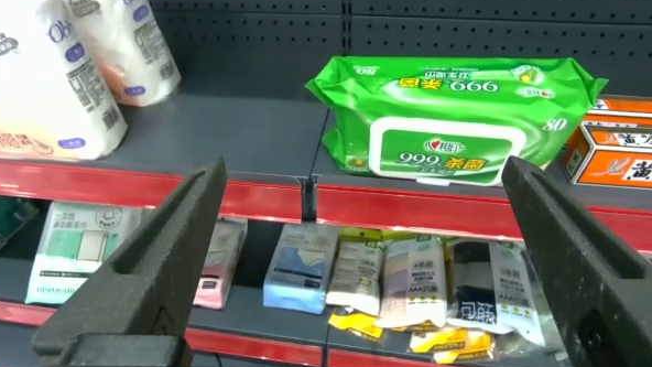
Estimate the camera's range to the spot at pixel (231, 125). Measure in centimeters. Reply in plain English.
In this image, the depth of the spot at pixel (231, 125) is roughly 42.1 centimeters.
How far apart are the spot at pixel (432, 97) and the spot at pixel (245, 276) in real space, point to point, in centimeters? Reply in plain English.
The distance of the spot at pixel (432, 97) from the spot at pixel (245, 276) is about 58.0 centimeters.
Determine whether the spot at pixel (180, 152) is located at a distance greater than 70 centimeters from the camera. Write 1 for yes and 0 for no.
0
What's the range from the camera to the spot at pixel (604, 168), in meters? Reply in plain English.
The spot at pixel (604, 168) has a depth from the camera of 0.308 meters.
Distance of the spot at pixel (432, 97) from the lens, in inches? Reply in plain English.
In this image, the depth of the spot at pixel (432, 97) is roughly 10.4 inches.
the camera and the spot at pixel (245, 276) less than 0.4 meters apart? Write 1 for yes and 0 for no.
0
